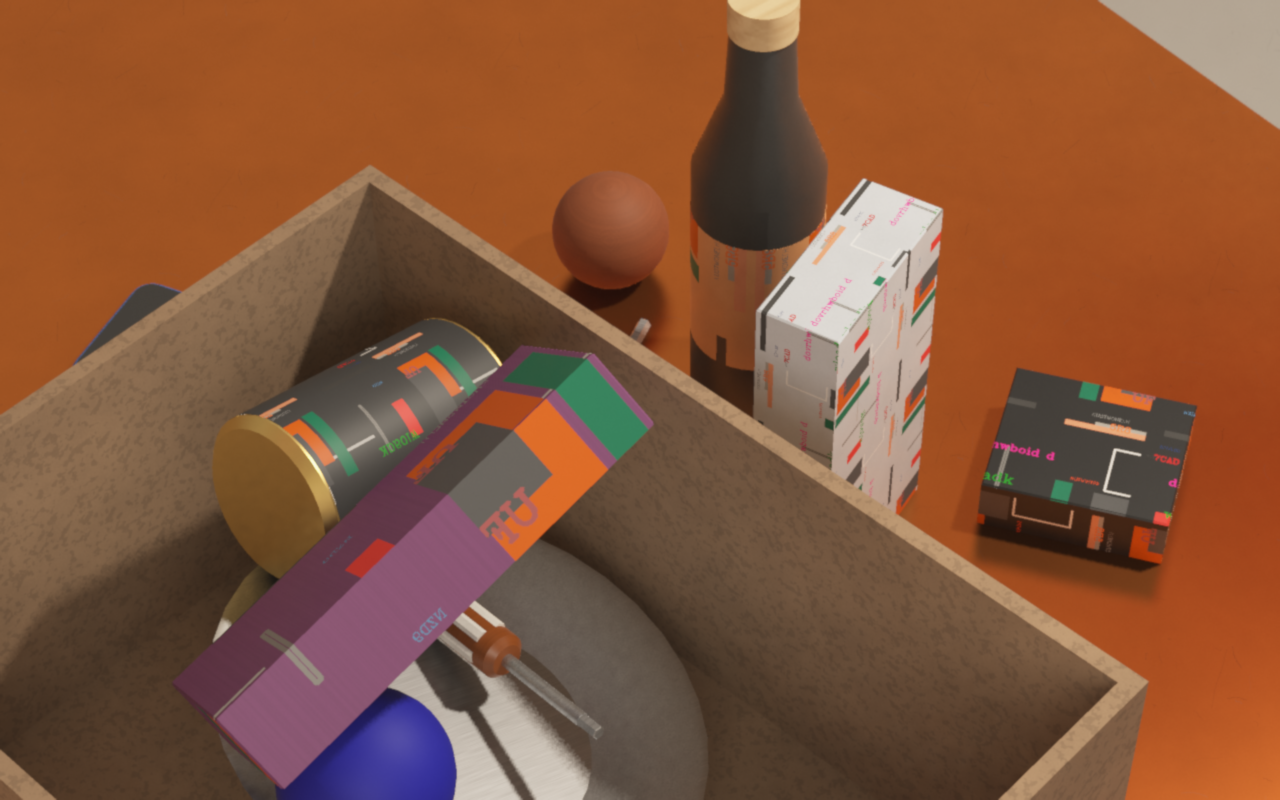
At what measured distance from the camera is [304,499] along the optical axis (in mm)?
1059

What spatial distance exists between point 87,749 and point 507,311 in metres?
0.257

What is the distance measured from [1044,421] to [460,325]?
0.941ft

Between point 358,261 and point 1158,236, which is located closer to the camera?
point 358,261

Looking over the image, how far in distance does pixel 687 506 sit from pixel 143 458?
224 millimetres

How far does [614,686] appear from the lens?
1135 millimetres

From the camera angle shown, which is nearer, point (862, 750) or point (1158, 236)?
point (862, 750)

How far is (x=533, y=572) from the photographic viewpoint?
3.794 ft

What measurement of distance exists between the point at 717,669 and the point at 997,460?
6.49 inches

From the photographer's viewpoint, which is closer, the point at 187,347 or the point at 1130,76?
the point at 187,347

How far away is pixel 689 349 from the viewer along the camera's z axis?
132.0cm

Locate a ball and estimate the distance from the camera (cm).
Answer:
[610,230], 130.8 cm

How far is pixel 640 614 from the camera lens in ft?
3.779

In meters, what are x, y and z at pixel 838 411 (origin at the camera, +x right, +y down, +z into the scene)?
(0.080, 0.005, 1.110)

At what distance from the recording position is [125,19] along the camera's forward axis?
149.5 cm

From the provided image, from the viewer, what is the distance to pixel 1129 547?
1.224m

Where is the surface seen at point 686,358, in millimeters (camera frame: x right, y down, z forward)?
(22, -20, 1316)

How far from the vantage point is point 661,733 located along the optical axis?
111.9 cm
